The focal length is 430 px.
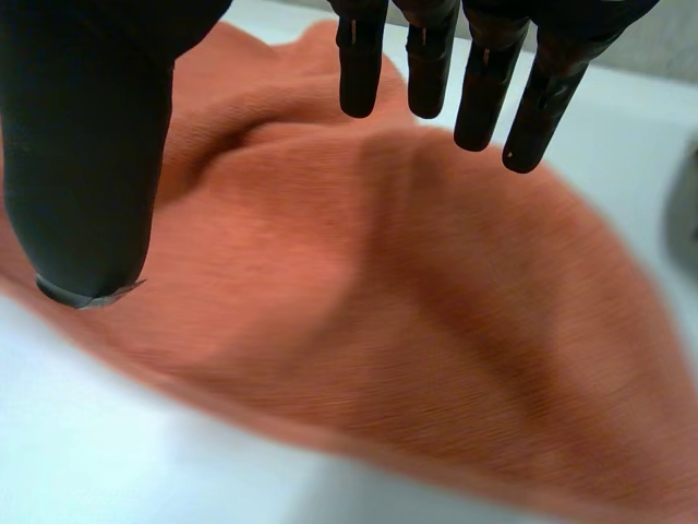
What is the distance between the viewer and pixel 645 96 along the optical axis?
0.470 meters

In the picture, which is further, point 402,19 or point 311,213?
point 402,19

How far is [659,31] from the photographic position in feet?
1.682

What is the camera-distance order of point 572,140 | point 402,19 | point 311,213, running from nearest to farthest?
point 311,213, point 572,140, point 402,19

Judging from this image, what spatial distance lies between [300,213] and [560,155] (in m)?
0.217

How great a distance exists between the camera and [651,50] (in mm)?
526

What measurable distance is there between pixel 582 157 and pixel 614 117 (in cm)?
12.0

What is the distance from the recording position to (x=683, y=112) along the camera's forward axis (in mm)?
435

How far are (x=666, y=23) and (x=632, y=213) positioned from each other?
0.391 metres

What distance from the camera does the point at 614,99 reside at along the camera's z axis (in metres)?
0.450

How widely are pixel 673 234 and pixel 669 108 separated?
266mm

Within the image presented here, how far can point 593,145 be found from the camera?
0.353 metres

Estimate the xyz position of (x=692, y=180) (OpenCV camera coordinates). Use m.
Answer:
(0.256, -0.057, 0.314)

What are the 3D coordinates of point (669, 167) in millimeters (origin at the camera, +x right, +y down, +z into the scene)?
(251, -71, 330)

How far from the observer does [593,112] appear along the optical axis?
1.359 ft

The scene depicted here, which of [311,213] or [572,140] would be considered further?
[572,140]

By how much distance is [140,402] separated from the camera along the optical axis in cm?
19.8

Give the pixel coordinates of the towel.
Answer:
(382, 296)
